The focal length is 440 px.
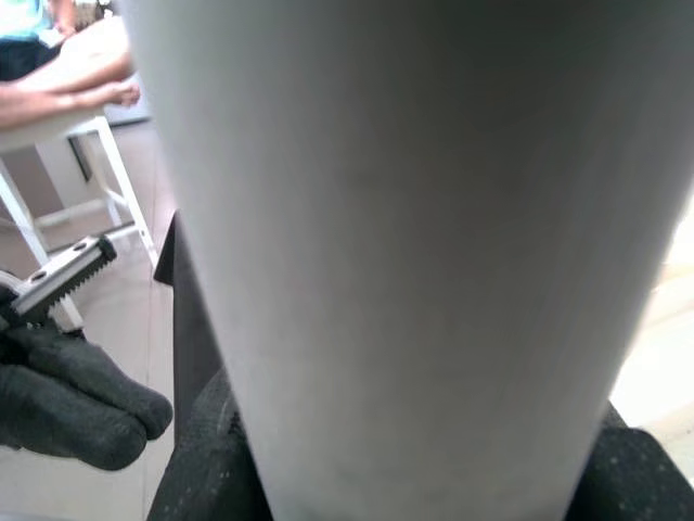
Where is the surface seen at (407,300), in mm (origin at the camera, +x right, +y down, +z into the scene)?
(6, 5, 46)

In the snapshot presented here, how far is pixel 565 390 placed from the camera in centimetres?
5.4

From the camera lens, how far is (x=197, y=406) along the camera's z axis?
6.6 cm

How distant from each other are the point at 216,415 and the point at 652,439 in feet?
0.201

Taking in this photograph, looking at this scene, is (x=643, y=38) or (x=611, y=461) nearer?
(x=643, y=38)

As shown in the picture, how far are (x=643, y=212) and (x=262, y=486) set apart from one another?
0.191ft

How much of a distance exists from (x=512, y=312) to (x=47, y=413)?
187mm

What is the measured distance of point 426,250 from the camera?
0.141 feet

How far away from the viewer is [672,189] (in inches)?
1.72

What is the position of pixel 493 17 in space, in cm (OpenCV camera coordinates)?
(1.2, -1.9, 3.5)

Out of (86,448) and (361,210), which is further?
(86,448)

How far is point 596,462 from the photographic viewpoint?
6.1 centimetres

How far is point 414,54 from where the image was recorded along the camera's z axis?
0.037m

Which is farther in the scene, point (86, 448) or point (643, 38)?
point (86, 448)

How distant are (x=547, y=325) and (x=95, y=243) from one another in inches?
8.98

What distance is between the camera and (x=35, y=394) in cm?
17.2

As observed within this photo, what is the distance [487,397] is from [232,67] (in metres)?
0.044

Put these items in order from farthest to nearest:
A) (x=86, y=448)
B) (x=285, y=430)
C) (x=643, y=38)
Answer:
1. (x=86, y=448)
2. (x=285, y=430)
3. (x=643, y=38)

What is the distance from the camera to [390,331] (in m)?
0.047

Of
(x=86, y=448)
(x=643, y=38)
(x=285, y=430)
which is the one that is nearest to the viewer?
(x=643, y=38)

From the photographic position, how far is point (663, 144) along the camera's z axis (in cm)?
4.0

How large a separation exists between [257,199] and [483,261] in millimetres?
23

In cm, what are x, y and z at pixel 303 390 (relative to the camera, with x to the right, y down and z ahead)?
(-0.5, 1.6, 5.4)
